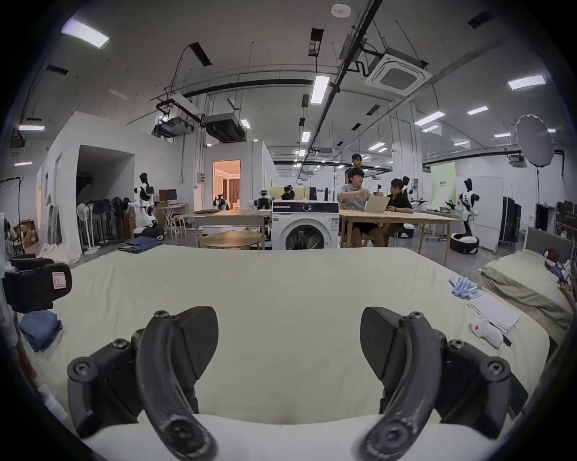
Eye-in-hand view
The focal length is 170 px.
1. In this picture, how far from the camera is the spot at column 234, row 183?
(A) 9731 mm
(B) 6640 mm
B
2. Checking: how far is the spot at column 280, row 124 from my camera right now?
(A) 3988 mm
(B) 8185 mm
B
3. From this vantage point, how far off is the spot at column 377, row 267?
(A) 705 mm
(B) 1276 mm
A
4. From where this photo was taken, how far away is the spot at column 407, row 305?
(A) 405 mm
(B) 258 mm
A
